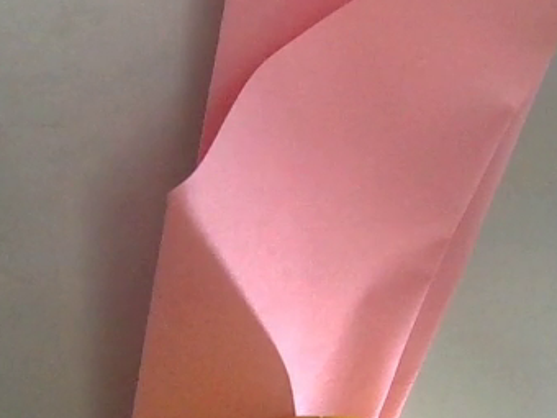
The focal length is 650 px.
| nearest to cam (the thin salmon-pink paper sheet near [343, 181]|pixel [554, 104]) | The thin salmon-pink paper sheet near [343, 181] |
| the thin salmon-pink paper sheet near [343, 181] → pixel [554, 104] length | 0.055 m |
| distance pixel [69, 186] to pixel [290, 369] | 0.040 m |
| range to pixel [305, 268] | 0.092 m |
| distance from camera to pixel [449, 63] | 0.104 m |
